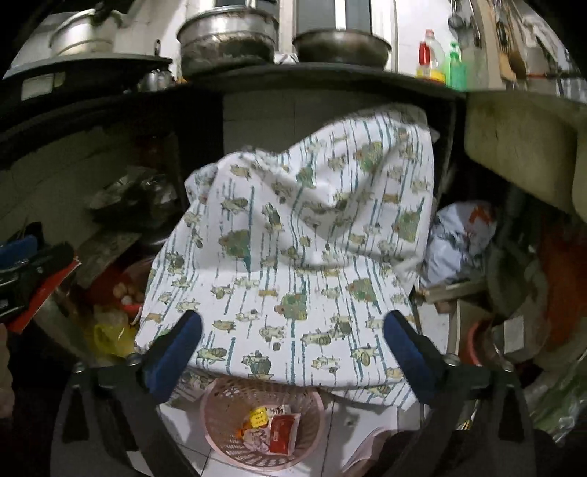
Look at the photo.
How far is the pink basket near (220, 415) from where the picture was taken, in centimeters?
40.6 cm
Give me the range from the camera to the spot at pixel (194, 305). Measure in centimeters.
42.8 cm
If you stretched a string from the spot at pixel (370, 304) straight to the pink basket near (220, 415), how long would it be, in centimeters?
43.8 cm
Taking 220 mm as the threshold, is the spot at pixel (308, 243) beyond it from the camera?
yes
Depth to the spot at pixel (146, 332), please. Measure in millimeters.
352 mm
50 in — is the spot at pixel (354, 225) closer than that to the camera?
yes
